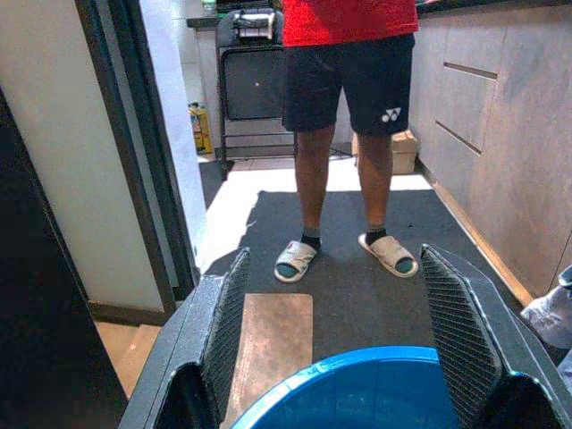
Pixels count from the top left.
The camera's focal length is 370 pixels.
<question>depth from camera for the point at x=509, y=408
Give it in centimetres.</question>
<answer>7.0 centimetres</answer>
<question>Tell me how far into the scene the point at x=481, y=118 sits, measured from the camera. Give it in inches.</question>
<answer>49.9 inches</answer>
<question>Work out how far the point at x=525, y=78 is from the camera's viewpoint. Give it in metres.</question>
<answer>1.013 metres</answer>
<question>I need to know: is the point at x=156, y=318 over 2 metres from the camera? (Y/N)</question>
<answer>N</answer>
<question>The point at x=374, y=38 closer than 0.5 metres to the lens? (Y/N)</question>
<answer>N</answer>
